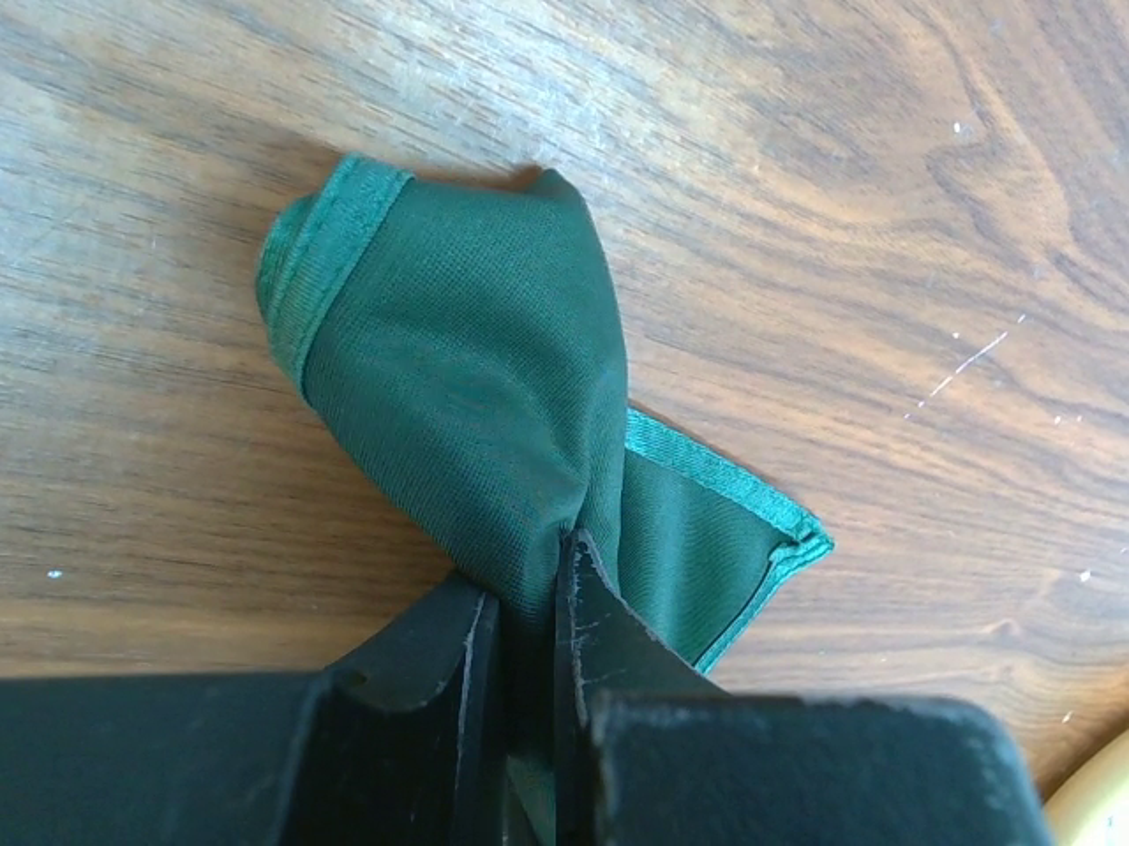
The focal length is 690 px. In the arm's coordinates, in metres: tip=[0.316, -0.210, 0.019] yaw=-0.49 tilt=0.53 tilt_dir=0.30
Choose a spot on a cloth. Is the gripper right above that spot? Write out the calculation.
Cloth: pixel (441, 318)
Spot straight below the gripper: (526, 522)
Offset right in the picture ≈ -0.018 m
Offset up in the picture ≈ 0.053 m
Picture right, in the arm's axes = (cos(yaw), sin(yaw)) = (cos(-0.49), sin(-0.49)) = (0.882, -0.471)
Picture up, in the arm's axes = (-sin(yaw), cos(yaw)) = (0.471, 0.882)
Move = offset right · picture right + offset up · picture up = -0.018 · (0.882, -0.471) + 0.053 · (0.471, 0.882) = (0.009, 0.055) m
Target = tip + move = (0.316, -0.210) + (0.009, 0.055) = (0.325, -0.155) m
Distance to move = √(0.009² + 0.055²) = 0.056 m
Lined up (within 0.02 m)? 0.056 ≥ 0.02, so no
